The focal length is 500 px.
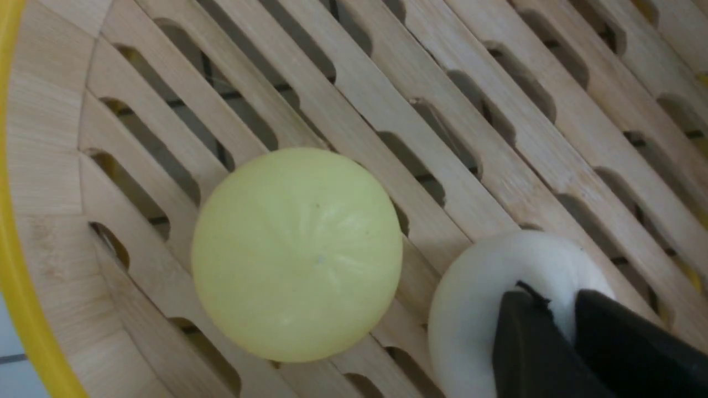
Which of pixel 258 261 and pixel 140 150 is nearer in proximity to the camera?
pixel 258 261

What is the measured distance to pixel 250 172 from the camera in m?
0.126

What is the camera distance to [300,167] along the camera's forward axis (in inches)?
4.90

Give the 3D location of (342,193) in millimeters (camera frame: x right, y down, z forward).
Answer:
(-4, -3, 123)

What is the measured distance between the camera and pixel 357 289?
4.86 inches

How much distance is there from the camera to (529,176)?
155mm

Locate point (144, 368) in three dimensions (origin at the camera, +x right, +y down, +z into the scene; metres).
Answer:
(-0.063, 0.048, 0.148)

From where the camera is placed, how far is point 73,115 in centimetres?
15.0

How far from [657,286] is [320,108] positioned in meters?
0.117

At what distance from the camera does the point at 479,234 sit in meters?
0.154

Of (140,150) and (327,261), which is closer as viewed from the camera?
(327,261)

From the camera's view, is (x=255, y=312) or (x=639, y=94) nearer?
(x=255, y=312)

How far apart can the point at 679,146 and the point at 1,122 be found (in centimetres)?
18.8

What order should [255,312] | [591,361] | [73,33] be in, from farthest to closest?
[73,33], [255,312], [591,361]

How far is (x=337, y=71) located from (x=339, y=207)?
5.4 cm

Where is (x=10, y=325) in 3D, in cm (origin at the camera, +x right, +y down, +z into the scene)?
(-12.3, 4.3, 17.7)

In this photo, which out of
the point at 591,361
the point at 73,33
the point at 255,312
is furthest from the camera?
the point at 73,33

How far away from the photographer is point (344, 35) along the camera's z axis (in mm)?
156

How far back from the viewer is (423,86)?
15.5cm

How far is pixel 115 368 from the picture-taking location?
0.139 metres

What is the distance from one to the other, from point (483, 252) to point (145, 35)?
0.120 meters

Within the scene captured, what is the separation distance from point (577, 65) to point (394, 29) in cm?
5.8

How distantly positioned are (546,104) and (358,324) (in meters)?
0.089
